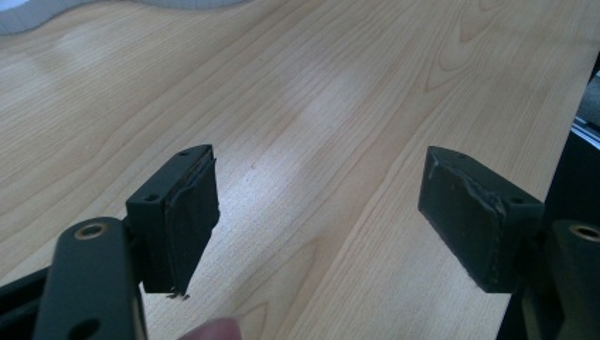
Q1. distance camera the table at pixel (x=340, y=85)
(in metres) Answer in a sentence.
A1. I'd estimate 0.215 m.

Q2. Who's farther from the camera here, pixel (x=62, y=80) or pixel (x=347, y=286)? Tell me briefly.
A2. Looks like pixel (x=62, y=80).

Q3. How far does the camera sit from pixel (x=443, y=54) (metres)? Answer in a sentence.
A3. Its depth is about 0.245 m.

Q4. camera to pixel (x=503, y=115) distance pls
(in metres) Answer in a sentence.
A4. The camera is 0.222 m from pixel (x=503, y=115).

